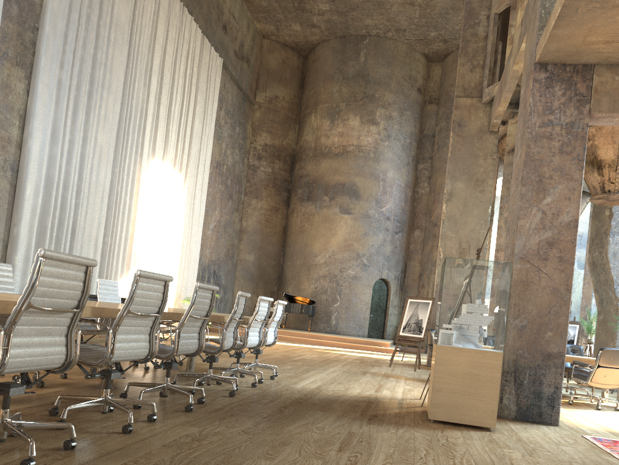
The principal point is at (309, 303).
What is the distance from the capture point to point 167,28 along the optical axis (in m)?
13.4

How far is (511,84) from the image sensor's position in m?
10.1

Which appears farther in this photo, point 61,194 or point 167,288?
point 61,194

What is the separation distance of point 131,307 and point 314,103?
19.1 meters

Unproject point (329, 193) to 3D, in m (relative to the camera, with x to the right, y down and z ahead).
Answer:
(0.74, -4.16, 19.93)

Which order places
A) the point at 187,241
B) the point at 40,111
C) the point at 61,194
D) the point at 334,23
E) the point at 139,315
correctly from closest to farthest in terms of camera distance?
the point at 139,315
the point at 40,111
the point at 61,194
the point at 187,241
the point at 334,23

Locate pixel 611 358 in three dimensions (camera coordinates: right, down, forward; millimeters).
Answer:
(4199, 754, 7388)

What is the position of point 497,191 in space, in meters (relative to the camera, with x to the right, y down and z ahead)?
(5.71, -3.45, 16.16)

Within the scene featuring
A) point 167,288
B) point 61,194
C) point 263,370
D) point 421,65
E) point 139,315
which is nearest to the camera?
point 139,315

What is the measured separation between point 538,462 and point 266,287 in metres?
18.0

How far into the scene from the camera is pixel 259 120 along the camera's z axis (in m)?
20.9

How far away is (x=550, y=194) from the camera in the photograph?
18.6 ft

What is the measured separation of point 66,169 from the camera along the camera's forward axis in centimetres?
1026

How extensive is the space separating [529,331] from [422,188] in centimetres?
1640

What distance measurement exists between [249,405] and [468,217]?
9.39 meters

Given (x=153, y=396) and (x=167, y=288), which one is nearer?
(x=167, y=288)

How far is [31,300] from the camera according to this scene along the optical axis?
2.47m

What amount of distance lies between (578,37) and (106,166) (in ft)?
30.9

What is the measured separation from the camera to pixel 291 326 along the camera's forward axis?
2044 cm

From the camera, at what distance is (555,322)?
561 cm

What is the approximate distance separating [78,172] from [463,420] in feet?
29.9

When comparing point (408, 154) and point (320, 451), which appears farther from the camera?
point (408, 154)

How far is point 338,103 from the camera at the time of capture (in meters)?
20.0
